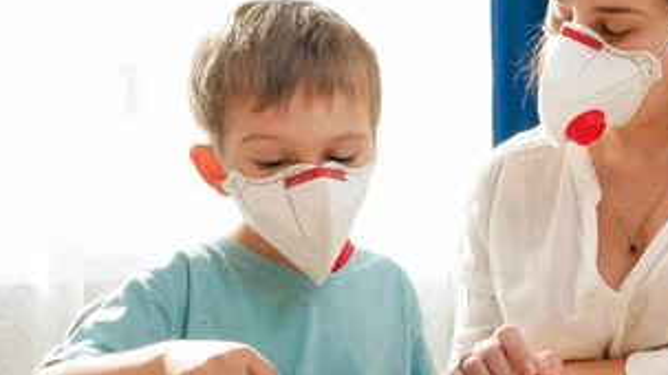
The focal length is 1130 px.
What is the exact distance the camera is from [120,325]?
978 mm

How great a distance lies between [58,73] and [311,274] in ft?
3.40

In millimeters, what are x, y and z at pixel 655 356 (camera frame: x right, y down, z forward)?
(333, 175, 1140)

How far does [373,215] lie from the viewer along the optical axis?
225 centimetres

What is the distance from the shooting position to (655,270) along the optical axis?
4.15ft

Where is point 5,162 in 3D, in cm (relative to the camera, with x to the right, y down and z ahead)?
(-55, -4, 195)

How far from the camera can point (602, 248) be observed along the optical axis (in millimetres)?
1369

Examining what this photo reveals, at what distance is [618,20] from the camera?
1319 millimetres

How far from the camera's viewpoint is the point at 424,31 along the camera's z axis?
2343mm

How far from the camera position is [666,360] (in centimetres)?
113

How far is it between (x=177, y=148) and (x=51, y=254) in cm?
29

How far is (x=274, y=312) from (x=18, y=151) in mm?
1020

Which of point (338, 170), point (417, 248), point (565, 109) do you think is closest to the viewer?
point (338, 170)

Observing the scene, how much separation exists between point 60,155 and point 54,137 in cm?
3

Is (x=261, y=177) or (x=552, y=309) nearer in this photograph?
(x=261, y=177)

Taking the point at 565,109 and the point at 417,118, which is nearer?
the point at 565,109

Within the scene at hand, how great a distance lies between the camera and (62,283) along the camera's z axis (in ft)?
6.50

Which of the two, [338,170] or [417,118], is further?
[417,118]

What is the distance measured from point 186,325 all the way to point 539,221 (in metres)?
0.53

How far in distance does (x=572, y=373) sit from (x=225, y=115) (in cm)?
47

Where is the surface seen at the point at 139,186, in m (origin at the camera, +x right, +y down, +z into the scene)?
(-0.34, 0.00, 2.05)

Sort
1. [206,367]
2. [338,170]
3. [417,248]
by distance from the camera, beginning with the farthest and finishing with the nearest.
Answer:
1. [417,248]
2. [338,170]
3. [206,367]

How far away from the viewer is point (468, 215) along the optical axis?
1.45 m
